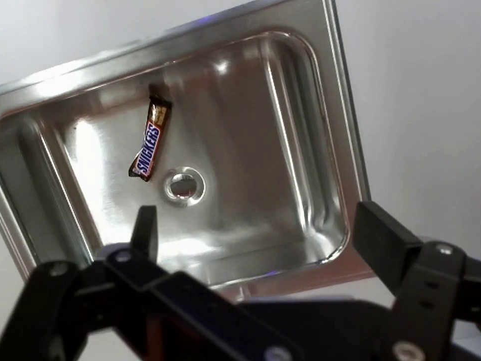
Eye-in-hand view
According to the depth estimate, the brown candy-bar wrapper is 53.5 cm from the camera.
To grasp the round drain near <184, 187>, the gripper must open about 6.2 cm.
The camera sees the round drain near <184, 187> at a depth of 58.7 cm.
